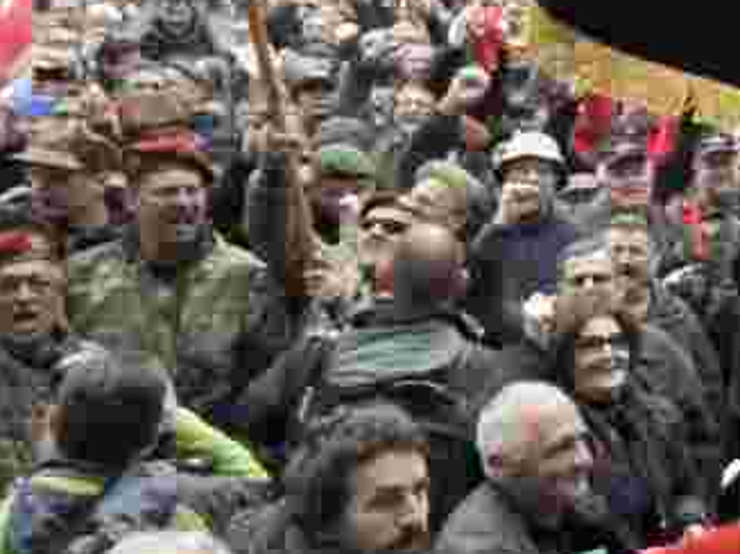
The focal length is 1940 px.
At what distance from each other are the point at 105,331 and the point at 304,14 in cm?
948

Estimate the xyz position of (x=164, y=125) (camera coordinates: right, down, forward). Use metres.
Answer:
(-0.60, -0.44, 5.83)

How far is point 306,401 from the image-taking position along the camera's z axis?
4913mm

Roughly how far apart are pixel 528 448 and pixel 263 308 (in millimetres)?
1669

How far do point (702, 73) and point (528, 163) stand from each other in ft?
11.9

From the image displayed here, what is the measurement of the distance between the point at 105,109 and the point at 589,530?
3.62 m

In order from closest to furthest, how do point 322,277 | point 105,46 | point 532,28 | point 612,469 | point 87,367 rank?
point 532,28, point 87,367, point 612,469, point 322,277, point 105,46

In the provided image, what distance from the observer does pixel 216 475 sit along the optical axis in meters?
4.01

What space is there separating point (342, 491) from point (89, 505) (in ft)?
1.60

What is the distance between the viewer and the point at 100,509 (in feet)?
12.0

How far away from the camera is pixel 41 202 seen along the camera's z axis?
610cm

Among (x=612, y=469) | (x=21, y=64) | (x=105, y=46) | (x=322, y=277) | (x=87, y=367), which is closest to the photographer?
(x=87, y=367)

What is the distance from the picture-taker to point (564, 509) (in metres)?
3.86

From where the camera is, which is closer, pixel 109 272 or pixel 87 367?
pixel 87 367

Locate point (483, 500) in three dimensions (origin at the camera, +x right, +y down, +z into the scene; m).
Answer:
(0.22, 0.44, 3.81)

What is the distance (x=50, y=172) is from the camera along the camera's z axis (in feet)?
19.8

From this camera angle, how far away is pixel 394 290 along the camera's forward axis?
503 cm

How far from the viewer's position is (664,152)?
28.9 ft

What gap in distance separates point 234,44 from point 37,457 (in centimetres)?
731

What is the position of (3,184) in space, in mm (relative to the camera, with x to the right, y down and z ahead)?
(-1382, -346, 7536)

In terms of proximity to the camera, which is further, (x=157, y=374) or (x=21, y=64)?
(x=21, y=64)

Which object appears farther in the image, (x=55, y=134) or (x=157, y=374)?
(x=55, y=134)

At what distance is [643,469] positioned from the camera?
4743mm
